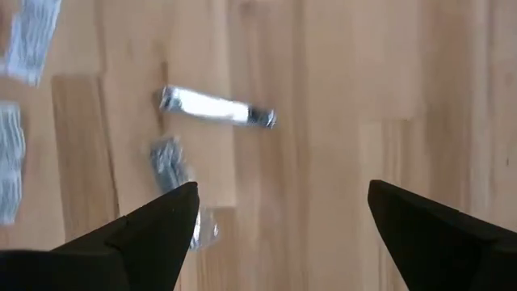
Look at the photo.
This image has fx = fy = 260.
Find the distance between the small silvery packet at column 33, row 25 and the camera. Give it in centimeters. Number only. Answer: 18.6
How long is the small silvery tube at column 205, row 106 from one end to the other (centimeters)? Number only. Answer: 8.3
Find the depth of the small silvery tube at column 205, row 106. Give it in centimeters. Number only. Answer: 18.4
Can I get the width of the small silvery tube at column 205, row 106 (centimeters)? Number only. Answer: 1.6
dist the small silvery tube at column 205, row 106 to the small silvery packet at column 33, row 25 (centimeters)? Number only. Answer: 13.8
